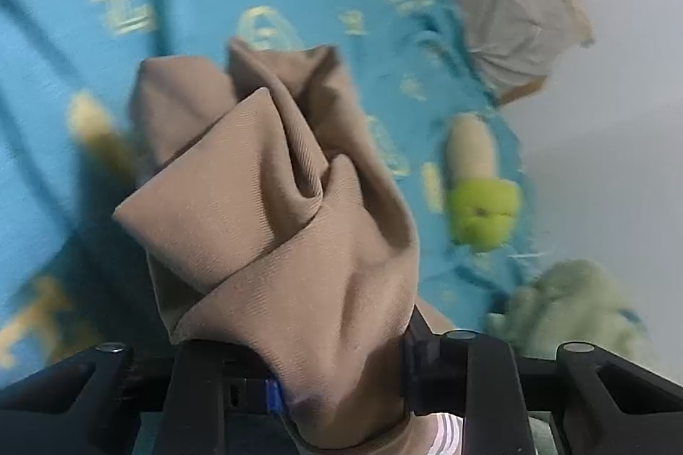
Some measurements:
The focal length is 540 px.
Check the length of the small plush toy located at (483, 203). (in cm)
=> Around 19.9 centimetres, longest side.
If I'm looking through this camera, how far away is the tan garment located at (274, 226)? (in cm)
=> Close to 12.4 centimetres.
